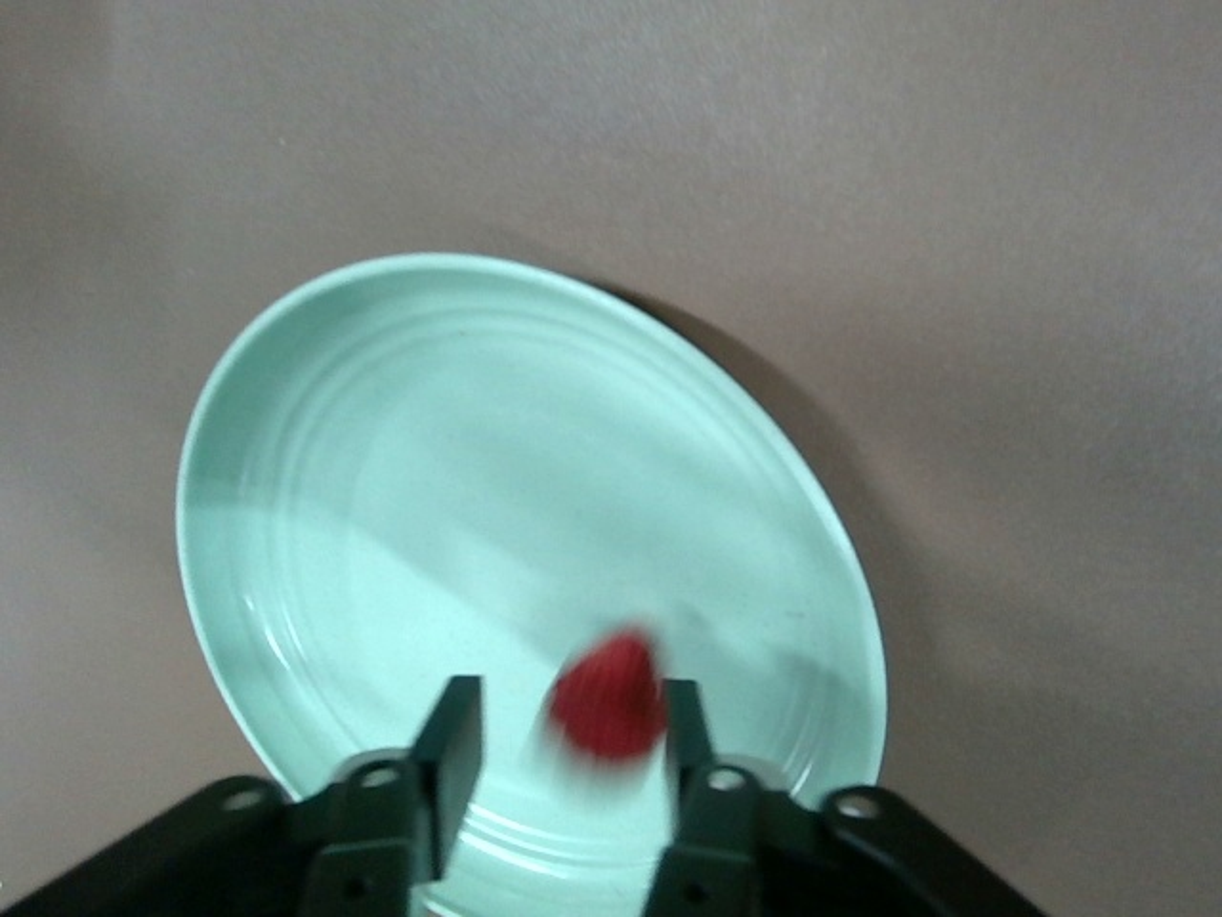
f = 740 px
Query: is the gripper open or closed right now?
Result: it's open
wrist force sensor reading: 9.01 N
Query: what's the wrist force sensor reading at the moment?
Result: the wrist force sensor reads 9.01 N.
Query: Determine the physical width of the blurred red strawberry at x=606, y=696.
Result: I'd estimate 2.8 cm.
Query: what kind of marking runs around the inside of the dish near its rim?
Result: there are concentric ring-shaped ridges around it.
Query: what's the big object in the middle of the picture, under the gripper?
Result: it's a pale green plate.
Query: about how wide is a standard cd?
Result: a standard cd is about 12 centimeters across.
